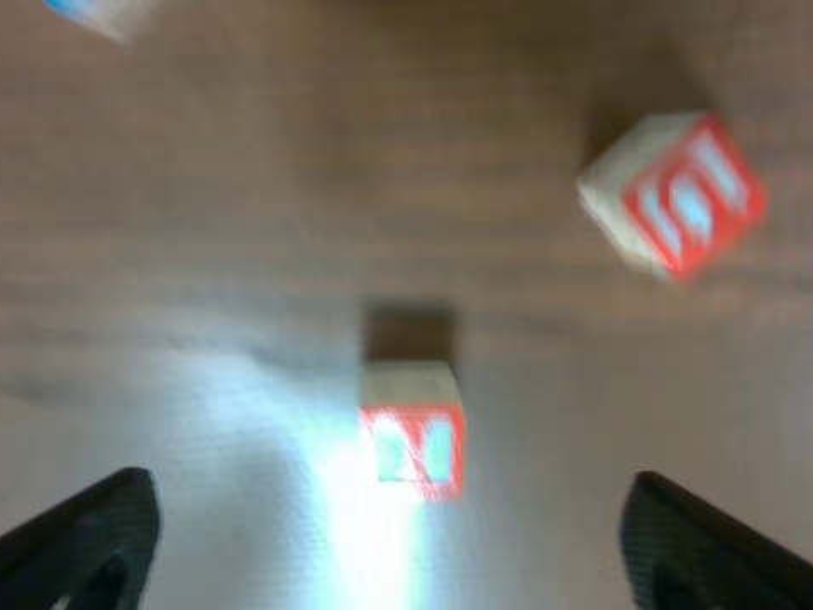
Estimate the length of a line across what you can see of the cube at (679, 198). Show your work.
True span ≈ 4.2 cm
Opposite edges: (628, 134), (720, 249)
Span in the image = √((720 - 628)² + (249 - 134)²) = 147 px
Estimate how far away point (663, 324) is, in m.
0.182
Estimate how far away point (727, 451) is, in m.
0.197
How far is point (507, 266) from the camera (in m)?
0.175
